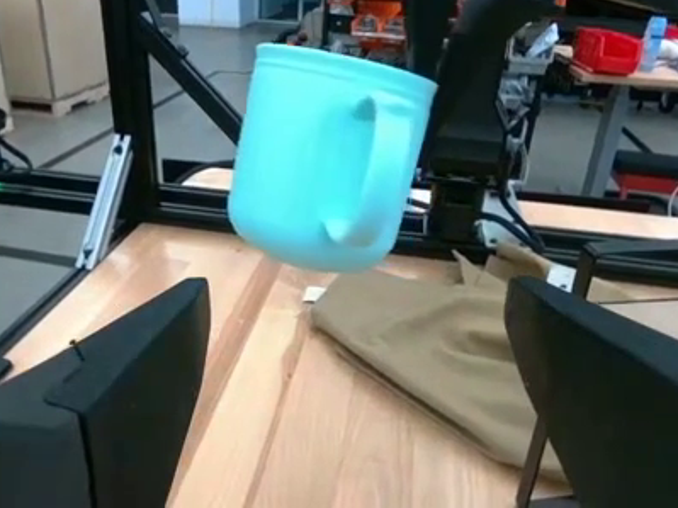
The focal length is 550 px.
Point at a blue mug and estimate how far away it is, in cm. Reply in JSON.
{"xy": [337, 116], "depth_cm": 22.3}
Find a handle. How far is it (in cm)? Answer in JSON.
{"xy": [355, 228], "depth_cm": 22.8}
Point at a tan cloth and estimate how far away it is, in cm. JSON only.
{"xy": [420, 328], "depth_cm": 46.5}
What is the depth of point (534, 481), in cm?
32.1
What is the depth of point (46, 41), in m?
3.458
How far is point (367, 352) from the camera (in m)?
0.433
